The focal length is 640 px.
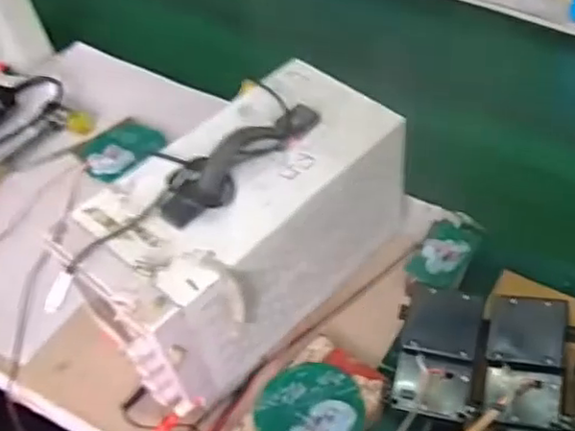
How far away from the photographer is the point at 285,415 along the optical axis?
1.687 feet

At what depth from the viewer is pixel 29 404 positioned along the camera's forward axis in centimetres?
57.9

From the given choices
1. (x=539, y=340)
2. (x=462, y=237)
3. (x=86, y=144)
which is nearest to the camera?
(x=539, y=340)

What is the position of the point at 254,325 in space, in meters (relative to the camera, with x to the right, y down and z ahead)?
(-0.024, 0.089, 0.521)

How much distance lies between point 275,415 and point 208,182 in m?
0.190

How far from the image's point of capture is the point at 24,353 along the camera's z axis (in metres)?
0.599

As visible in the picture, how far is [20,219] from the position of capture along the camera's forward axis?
692 mm

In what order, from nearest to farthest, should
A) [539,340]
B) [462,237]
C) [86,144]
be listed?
[539,340], [462,237], [86,144]

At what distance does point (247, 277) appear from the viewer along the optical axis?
18.35 inches

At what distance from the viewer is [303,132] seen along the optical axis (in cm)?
52.4

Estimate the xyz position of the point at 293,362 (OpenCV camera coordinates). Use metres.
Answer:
(0.007, 0.125, 0.547)

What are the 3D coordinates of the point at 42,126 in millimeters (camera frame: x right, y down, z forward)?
(-259, -96, 757)

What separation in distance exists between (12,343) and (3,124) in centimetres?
26.3

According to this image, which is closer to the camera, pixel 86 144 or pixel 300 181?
pixel 300 181

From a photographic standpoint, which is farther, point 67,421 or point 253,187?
point 67,421

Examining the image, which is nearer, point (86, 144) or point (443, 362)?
point (443, 362)

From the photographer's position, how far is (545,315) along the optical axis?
18.76 inches

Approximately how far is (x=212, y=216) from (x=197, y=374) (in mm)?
117

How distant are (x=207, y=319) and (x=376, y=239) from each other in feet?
0.675

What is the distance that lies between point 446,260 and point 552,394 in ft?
0.503

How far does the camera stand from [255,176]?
49.8 centimetres

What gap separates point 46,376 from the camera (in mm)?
590

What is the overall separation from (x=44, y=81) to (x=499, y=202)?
24.02 inches
